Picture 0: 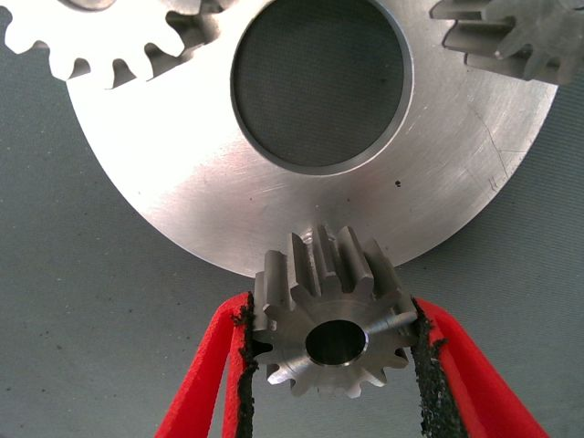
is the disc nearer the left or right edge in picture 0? left
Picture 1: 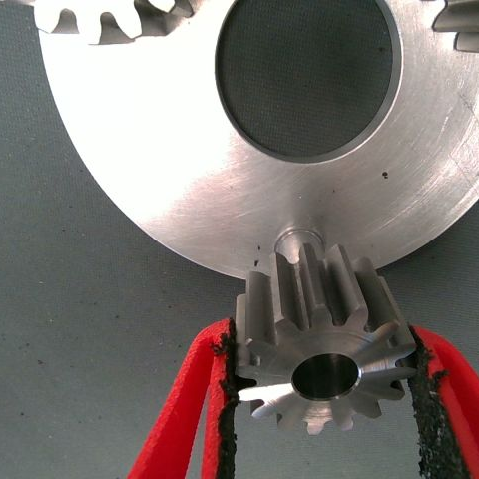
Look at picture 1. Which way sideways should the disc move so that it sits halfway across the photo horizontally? right
